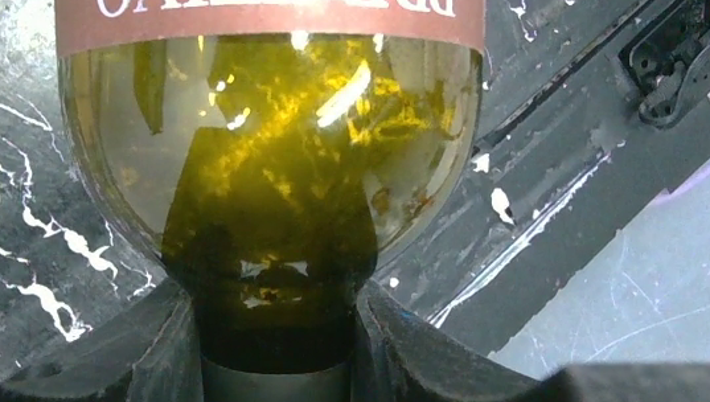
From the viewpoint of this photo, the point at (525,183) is 40.4 centimeters away.
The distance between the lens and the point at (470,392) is 6.4 centimeters.
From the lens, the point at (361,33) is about 8.4 centimeters away.
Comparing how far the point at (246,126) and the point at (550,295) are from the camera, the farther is the point at (550,295).
